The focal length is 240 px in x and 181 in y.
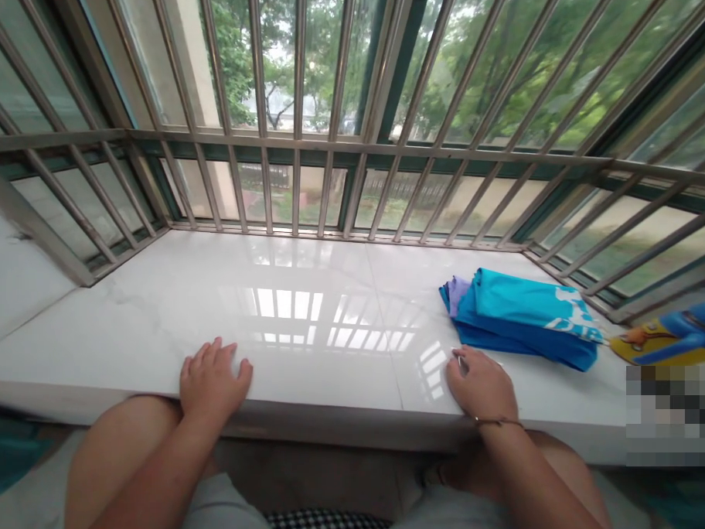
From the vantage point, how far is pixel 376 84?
0.575m

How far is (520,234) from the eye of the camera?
3.613ft

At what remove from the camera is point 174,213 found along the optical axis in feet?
2.837

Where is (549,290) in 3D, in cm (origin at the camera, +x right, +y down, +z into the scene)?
(44.8, 7.7, 64.9)

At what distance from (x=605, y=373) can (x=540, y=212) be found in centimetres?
71.4

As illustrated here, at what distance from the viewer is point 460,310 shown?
2.092 feet

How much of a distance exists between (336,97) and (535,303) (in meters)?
0.802

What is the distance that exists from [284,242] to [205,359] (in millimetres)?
628

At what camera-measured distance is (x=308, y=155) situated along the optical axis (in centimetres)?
72.4

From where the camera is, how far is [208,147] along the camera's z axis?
666 mm

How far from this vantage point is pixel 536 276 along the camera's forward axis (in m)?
0.956

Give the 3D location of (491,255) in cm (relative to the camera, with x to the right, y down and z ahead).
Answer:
(51.9, -4.9, 102.2)

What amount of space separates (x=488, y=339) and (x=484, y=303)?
4.45 inches

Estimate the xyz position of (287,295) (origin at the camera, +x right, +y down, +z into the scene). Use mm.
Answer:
(-383, 233, 1341)

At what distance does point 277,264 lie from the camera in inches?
42.38

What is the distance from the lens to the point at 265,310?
1.448 metres
